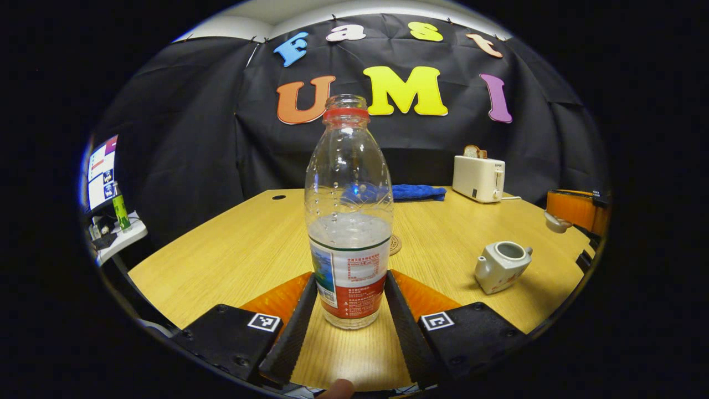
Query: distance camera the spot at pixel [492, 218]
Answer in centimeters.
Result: approximately 34.5 cm
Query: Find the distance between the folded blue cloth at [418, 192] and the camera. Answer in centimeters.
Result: approximately 50.6 cm
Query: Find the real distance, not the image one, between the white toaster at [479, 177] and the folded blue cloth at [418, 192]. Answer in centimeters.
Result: approximately 20.4 cm
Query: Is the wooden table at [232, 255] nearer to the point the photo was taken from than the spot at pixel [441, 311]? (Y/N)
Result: N
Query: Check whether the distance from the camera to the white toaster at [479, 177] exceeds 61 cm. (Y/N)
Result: N
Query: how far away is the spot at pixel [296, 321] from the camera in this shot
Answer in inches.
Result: approximately 2.8 in
